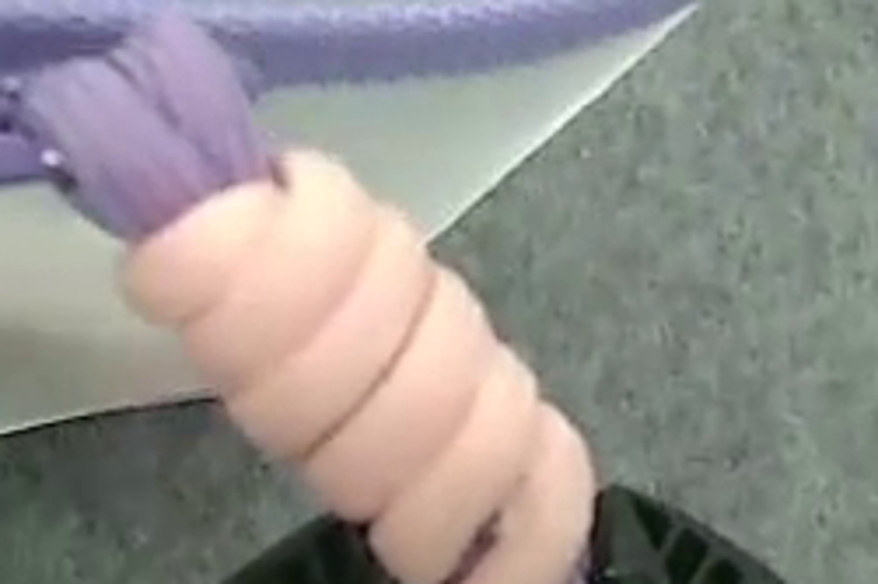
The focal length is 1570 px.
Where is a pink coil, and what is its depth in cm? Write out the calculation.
Position in the image: (348, 351)
Opposite edges: (351, 516), (529, 374)
Size in the image = √((529 − 351)² + (516 − 374)²) = 228 px
True size ≈ 1.4 cm
Depth = focal length × true size ÷ size in the image = 1570 × 1.4 ÷ 228 = 9.6 cm
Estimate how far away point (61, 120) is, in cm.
9.1
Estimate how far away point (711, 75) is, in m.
0.395
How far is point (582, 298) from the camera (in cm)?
36.8
